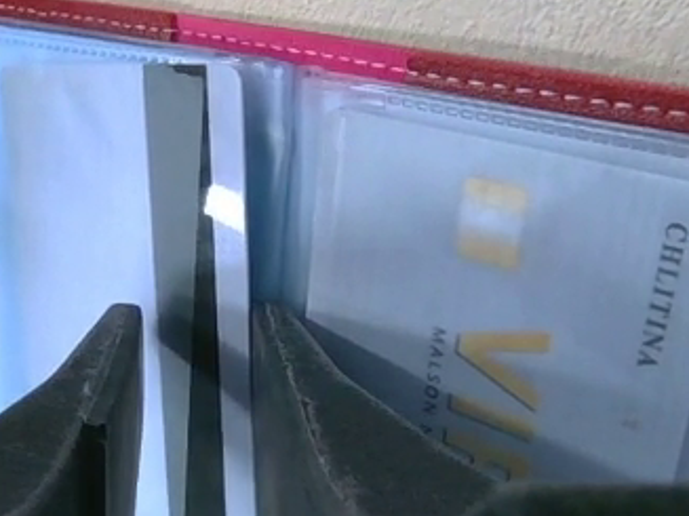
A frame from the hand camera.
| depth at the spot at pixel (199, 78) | 5 inches |
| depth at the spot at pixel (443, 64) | 5 inches |
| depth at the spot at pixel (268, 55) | 6 inches |
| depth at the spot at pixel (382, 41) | 5 inches |
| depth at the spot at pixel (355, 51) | 5 inches |
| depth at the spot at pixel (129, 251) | 6 inches |
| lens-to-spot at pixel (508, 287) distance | 5 inches |
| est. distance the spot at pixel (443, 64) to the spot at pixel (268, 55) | 1 inch |
